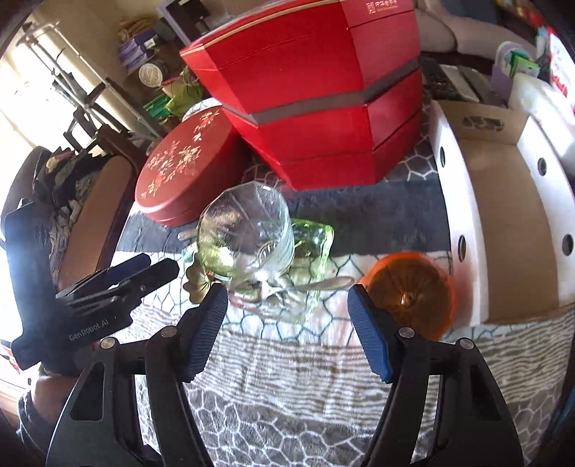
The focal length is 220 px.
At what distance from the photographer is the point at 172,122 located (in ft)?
4.561

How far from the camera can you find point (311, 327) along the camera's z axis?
21.3 centimetres

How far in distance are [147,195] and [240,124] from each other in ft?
0.727

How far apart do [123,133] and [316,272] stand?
1.618 m

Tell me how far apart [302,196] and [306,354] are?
19.0 cm

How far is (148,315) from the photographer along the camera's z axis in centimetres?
30.2

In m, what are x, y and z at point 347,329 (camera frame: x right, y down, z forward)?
(0.059, 0.094, 0.199)

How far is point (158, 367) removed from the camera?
0.184 ft

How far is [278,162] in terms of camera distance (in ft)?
0.810

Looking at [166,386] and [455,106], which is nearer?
[166,386]

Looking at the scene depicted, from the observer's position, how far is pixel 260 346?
222 mm

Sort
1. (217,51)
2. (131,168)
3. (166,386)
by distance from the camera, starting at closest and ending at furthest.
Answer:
(166,386)
(217,51)
(131,168)

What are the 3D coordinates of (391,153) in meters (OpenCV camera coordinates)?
(0.124, -0.094, 0.233)

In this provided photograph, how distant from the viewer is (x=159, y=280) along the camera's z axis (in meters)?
0.149

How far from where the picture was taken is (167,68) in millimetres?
1171

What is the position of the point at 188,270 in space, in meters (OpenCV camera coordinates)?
(-0.142, 0.053, 0.296)

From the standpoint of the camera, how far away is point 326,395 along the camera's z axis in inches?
6.88

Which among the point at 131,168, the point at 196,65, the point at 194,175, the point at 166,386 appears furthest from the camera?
the point at 131,168

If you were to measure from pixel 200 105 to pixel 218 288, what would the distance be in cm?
64.2

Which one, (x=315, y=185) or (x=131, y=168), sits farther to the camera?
(x=131, y=168)

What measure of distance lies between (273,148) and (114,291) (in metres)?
0.201

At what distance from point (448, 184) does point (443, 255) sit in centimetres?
7.7

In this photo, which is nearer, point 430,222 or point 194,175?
point 430,222
